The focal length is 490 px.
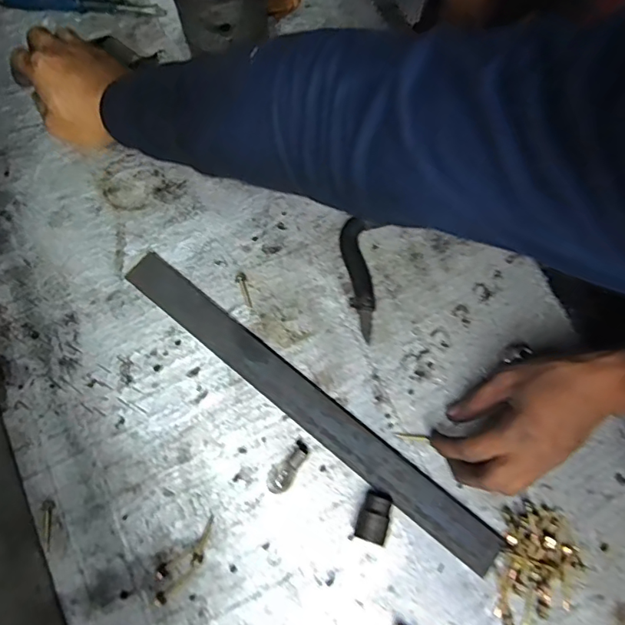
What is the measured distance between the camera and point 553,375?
1.273ft

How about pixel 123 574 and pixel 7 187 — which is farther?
pixel 7 187

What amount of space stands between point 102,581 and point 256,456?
0.17 meters

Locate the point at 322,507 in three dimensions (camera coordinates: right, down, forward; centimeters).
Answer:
(0.9, 18.1, 45.0)

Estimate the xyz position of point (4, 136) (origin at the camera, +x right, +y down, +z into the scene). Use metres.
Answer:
(-0.352, -0.202, 0.555)

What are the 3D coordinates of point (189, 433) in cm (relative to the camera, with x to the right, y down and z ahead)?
(-11.9, 11.6, 46.7)

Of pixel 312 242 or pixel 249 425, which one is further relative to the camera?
pixel 312 242

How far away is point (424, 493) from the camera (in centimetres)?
44.7

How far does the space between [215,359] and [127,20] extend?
17.27 inches

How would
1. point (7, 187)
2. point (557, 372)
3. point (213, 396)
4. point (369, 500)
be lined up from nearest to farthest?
point (557, 372), point (369, 500), point (213, 396), point (7, 187)

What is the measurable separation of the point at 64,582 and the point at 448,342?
0.42m

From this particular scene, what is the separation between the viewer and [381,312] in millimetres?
498

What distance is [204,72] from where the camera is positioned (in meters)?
0.33

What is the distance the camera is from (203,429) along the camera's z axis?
46.8 centimetres

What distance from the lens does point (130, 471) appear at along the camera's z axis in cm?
45.7

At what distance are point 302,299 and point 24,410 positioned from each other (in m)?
0.29

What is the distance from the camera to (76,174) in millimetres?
539

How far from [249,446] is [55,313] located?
0.24 m

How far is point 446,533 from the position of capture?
436 millimetres

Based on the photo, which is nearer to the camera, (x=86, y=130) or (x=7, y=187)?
(x=86, y=130)

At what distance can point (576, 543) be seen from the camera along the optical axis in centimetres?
44.2

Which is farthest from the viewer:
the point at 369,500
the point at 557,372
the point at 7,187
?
the point at 7,187

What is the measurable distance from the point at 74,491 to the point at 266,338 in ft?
0.75
